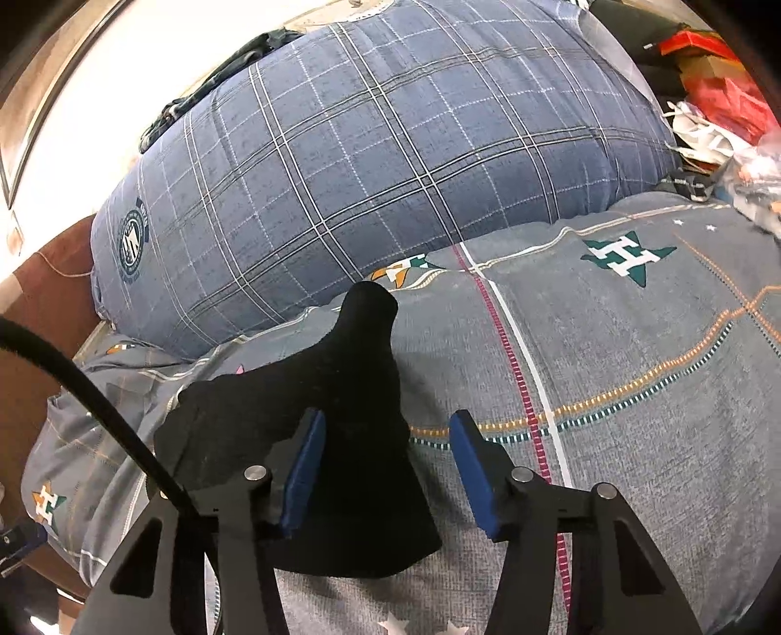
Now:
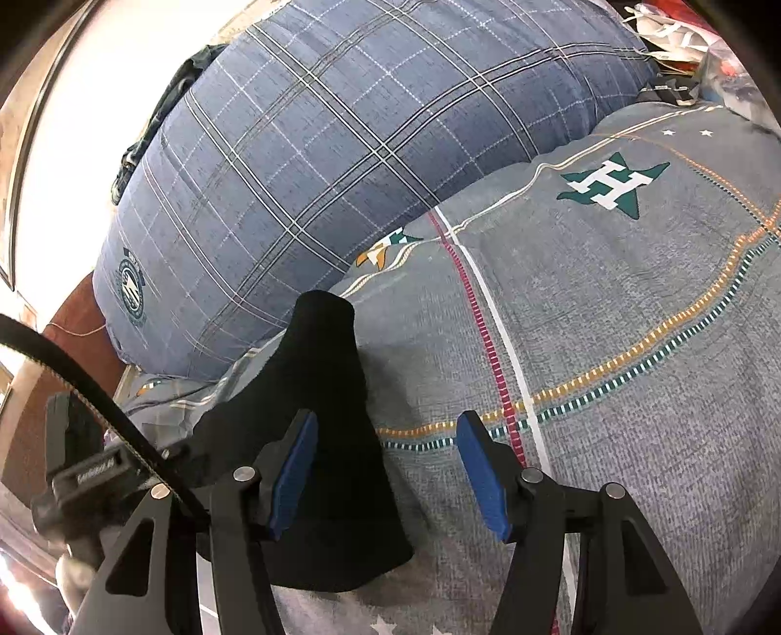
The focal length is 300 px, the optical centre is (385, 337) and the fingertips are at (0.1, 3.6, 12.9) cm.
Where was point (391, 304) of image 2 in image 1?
[414, 319]
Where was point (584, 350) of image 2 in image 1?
[596, 379]
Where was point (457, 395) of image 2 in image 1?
[484, 404]
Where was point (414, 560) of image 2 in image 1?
[438, 552]
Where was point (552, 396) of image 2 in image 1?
[570, 411]
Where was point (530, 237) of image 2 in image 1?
[553, 285]
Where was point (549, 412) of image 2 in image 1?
[568, 423]
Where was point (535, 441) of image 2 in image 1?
[555, 447]
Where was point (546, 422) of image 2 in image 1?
[565, 431]
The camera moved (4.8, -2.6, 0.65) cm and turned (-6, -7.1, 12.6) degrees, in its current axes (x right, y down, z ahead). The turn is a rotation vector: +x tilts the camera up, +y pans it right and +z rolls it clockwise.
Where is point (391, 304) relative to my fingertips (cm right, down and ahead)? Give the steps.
Match in image 1: (414, 319)
Lens distortion: small
Without the rotation = (414, 319) rotated by (6, 7.1, -12.6) degrees = (444, 276)
Disparity in x = 444 − 391 = 53 px
Pixels from centre = 444 − 385 = 59 px
Depth = (focal length × move right − pixels from centre × move ahead) ÷ disparity = (300 × 4.8 − 59 × 0.65) ÷ 53 = (1440 − 38.35) ÷ 53 = 1401.65 ÷ 53 = 26.4 cm
Right of the camera = (x − centre x) × depth ÷ focal length = (391 − 385) × 26.4 ÷ 300 = 0.5 cm
Down from the camera = (y − centre y) × depth ÷ focal length = (304 − 337) × 26.4 ÷ 300 = -2.9 cm
Offset = (right, down, depth) − fingertips = (0.5, -2.9, 26.4) − (0.1, 3.6, 12.9) = (0.4, -6.5, 13.5) cm
Would the fingertips close on that exact spot? no
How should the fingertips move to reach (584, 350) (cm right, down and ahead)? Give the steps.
Match in image 1: (596, 379)
Lens distortion: too large to triangulate
Estimated depth ≈ 12.5 cm
Right of the camera ≈ 9.9 cm
Down from the camera ≈ 0.7 cm
Offset = (right, down, depth) − fingertips = (9.9, 0.7, 12.5) − (0.1, 3.6, 12.9) = (9.8, -2.9, -0.4) cm
Would the fingertips close on that exact spot? no
